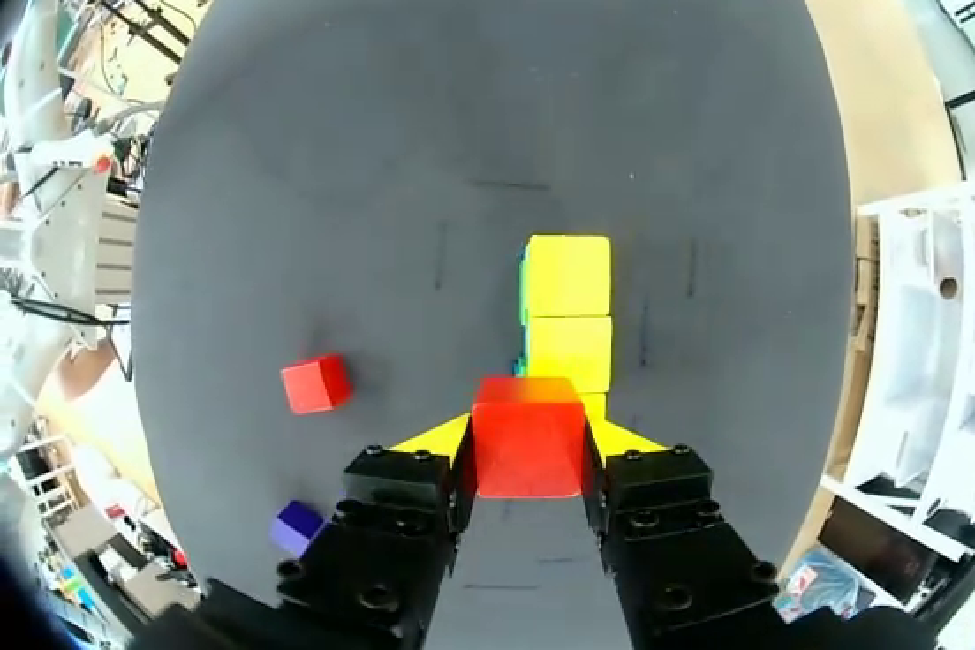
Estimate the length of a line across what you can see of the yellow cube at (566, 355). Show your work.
Real span ≈ 3.1 cm
Endpoints: (527, 355), (610, 355)
Apparent span = 610 − 527 = 83 px
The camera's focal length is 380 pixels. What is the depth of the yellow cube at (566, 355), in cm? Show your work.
Distance from the camera = focal length × real span / apparent span = 380 × 3.1 / 83 = 14.2 cm
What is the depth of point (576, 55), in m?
0.227
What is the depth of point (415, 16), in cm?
21.7
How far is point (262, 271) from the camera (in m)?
0.207
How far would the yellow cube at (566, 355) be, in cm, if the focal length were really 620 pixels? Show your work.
Distance from the camera = focal length × real span / apparent span = 620 × 3.1 / 83 = 23.2 cm
